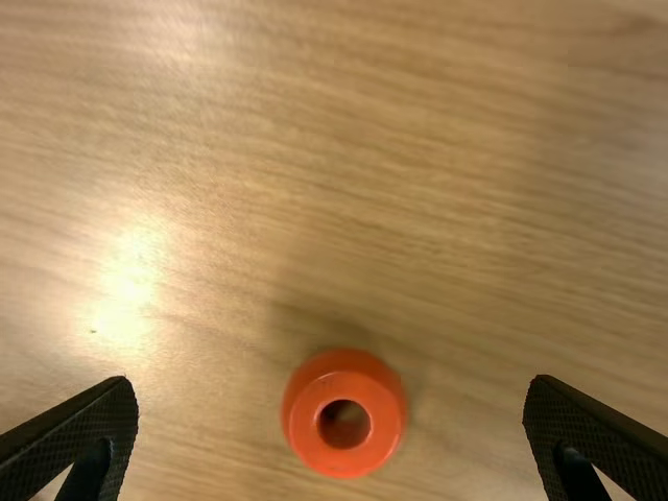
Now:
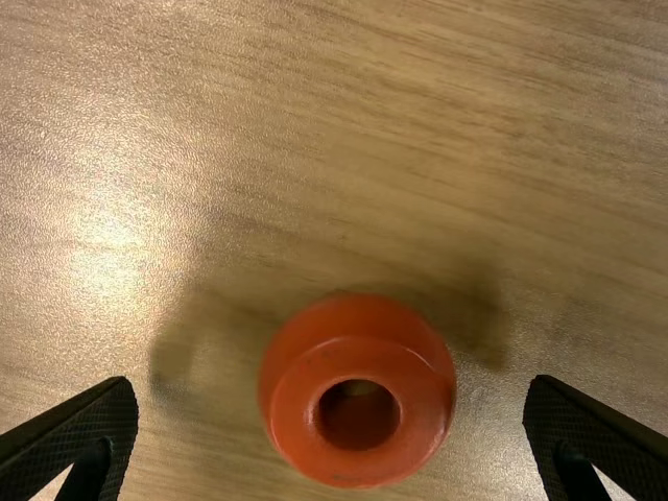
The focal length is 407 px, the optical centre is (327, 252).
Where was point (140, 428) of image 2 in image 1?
[194, 445]
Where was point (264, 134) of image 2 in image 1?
[291, 250]
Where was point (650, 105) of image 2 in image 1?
[515, 237]
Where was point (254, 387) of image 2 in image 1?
[276, 414]
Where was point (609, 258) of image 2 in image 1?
[504, 327]
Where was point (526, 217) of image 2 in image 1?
[450, 301]
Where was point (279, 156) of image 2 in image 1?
[299, 263]
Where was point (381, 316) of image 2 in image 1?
[360, 361]
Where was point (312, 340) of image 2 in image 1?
[318, 374]
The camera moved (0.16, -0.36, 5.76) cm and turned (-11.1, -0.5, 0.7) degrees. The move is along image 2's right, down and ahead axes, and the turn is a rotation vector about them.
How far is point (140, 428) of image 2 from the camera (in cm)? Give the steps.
Match in image 1: (194, 445)
Lens distortion: small
With the camera's turn undone = (194, 445) rotated by (11.1, 0.5, -0.7) degrees = (209, 357)
Disparity in y = 357 - 428 = -71 px
Pixels from centre = 357 - 252 = 105 px
Depth = (focal length * move down - pixels from centre * move ahead) / disparity = (407 * (-0.36) - 105 * 5.76) / (-71) = (-146.52 - 604.8) / (-71) = -751.32 / (-71) = 10.6 cm
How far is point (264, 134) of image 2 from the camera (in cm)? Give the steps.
Match in image 1: (291, 250)
Lens distortion: small
With the camera's turn undone = (291, 250) rotated by (11.1, 0.5, -0.7) degrees = (293, 171)
Disparity in y = 171 - 134 = 37 px
Pixels from centre = 171 - 252 = -81 px
Depth = (focal length * move down - pixels from centre * move ahead) / disparity = (407 * (-0.36) - (-81) * 5.76) / 37 = (-146.52 - (-466.56)) / 37 = 320.04 / 37 = 8.6 cm
